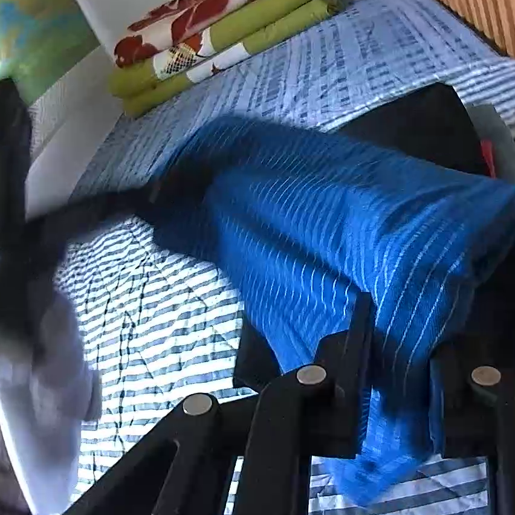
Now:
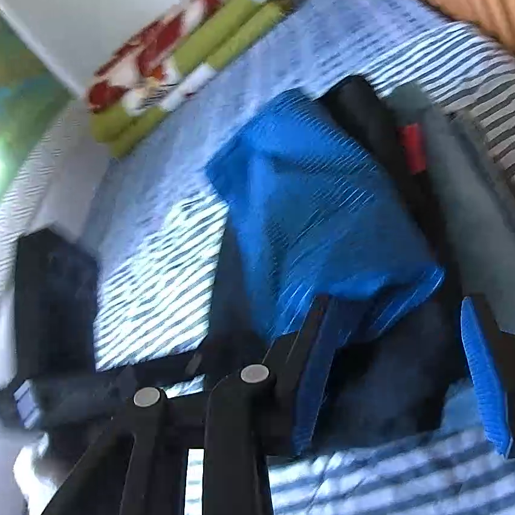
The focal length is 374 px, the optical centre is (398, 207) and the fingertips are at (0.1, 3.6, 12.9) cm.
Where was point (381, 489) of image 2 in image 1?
[402, 482]
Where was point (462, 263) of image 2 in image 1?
out of view
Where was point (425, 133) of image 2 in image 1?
[496, 152]
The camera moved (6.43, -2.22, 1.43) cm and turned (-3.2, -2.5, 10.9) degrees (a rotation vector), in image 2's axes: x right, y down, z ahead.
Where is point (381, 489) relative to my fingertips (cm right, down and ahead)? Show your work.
In image 1: (402, 482)
Lens distortion: too large to triangulate
Depth by eye ~ 21.7 cm
Right of the camera ~ -1.2 cm
Down from the camera ~ 20.8 cm
From the fingertips = (right, down, depth) - fingertips = (-1.2, 20.8, 21.7) - (0.1, 3.6, 12.9) = (-1.3, 17.2, 8.8) cm
Would closing now pinch that exact spot? no
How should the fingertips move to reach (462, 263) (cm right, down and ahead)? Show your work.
In image 1: out of view, so can't triangulate
Depth by eye ~ 21.6 cm
Right of the camera = (x - centre x) * depth / focal length = (462 - 398) * 21.6 / 374 = 3.7 cm
Down from the camera = (y - centre y) * depth / focal length = (263 - 207) * 21.6 / 374 = 3.2 cm
From the fingertips = (right, down, depth) - fingertips = (3.7, 3.2, 21.6) - (0.1, 3.6, 12.9) = (3.6, -0.4, 8.7) cm
Would closing now pinch that exact spot? no
